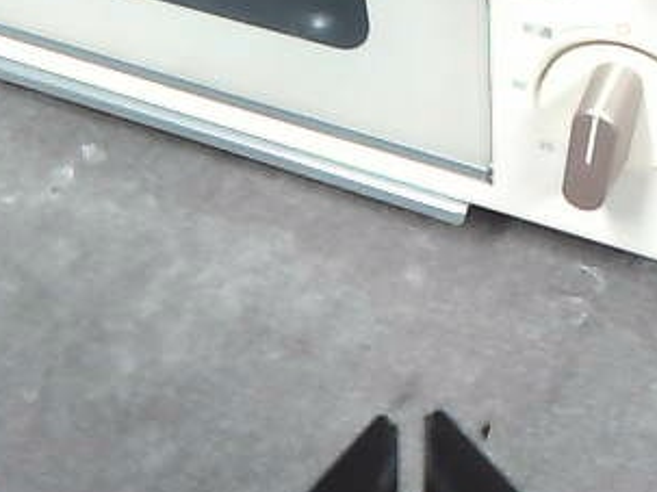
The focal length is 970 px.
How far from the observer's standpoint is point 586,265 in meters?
0.291

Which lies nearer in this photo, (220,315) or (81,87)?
(220,315)

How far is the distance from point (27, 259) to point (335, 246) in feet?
0.323

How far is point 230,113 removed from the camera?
1.007 ft

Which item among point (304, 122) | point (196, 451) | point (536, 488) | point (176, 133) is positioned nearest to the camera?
point (536, 488)

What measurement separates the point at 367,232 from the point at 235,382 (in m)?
0.064

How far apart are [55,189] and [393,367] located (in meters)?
0.137

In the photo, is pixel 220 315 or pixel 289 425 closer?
pixel 289 425

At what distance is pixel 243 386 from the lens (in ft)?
0.922

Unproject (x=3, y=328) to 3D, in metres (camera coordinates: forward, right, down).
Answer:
(0.305, -0.097, 0.025)

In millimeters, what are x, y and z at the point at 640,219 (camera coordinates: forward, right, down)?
(246, 80, -7)

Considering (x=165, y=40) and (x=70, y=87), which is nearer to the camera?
(x=165, y=40)

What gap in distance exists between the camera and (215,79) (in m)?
0.303

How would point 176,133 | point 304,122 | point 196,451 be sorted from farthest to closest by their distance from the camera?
point 176,133 → point 304,122 → point 196,451

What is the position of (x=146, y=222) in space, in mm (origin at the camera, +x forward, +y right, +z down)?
(325, -59, -8)

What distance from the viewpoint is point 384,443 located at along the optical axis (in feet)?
0.364

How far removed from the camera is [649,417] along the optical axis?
258mm

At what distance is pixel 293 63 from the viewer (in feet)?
0.913

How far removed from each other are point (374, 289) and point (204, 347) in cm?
5.3

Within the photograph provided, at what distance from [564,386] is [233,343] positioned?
96 mm

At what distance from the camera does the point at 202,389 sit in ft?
0.926

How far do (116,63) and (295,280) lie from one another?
0.308 feet

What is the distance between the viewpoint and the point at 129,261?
0.315m
